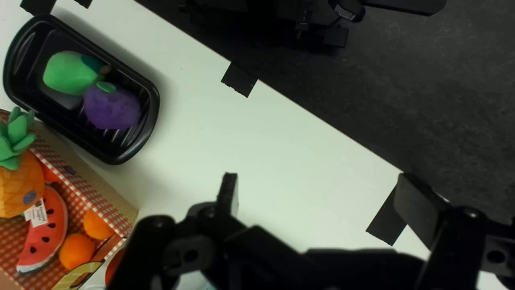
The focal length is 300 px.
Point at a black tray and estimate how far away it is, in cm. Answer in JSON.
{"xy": [45, 37], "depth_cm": 47.4}
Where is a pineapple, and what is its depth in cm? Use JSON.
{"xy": [22, 182], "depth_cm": 39.9}
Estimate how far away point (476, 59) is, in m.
1.165
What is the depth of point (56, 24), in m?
0.449
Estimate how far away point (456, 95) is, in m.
1.190
